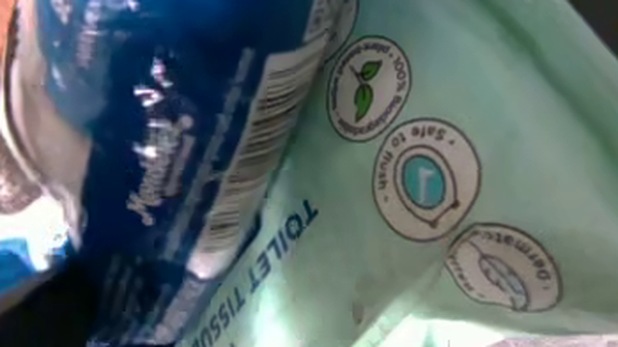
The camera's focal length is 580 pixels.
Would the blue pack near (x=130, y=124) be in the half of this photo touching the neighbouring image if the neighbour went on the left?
Yes
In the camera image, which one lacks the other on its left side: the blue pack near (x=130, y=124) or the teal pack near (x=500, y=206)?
The blue pack
